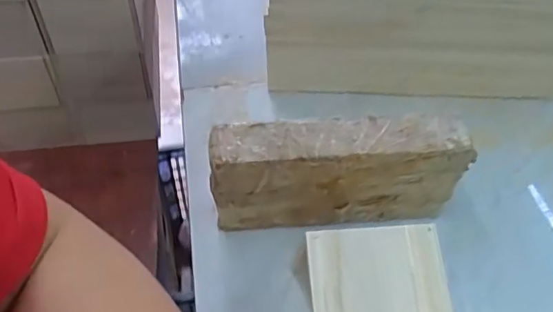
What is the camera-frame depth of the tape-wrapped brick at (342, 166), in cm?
44.8
